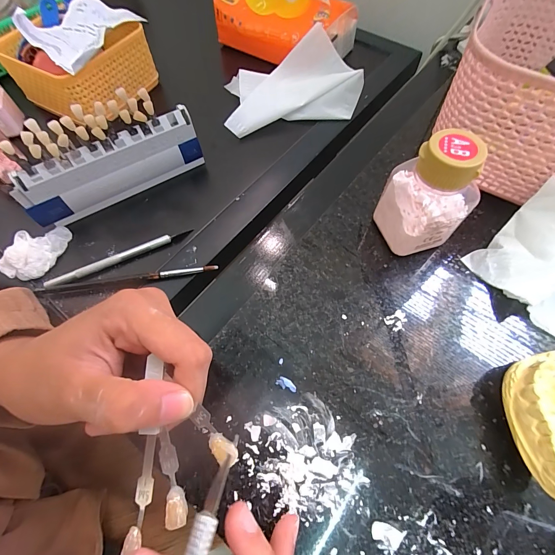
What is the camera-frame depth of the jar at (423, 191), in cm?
18.3
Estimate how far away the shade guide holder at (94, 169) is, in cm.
30.7
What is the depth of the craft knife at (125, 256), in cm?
29.0
